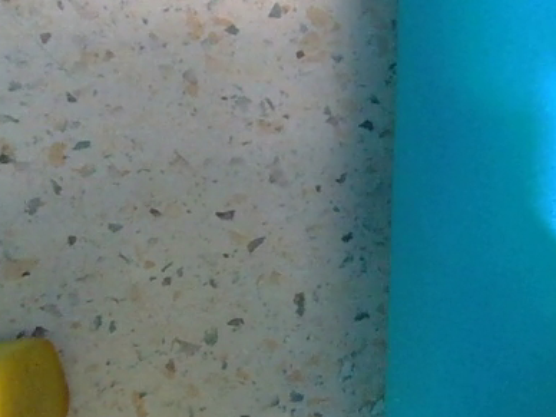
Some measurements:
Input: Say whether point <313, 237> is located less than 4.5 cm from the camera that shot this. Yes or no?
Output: no
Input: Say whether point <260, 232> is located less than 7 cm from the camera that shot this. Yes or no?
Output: no
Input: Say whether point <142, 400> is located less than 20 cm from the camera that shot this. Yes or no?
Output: yes
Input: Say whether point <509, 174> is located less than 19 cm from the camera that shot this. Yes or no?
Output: yes
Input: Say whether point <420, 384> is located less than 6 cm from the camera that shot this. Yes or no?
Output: no
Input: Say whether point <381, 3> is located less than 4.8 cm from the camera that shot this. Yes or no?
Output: no
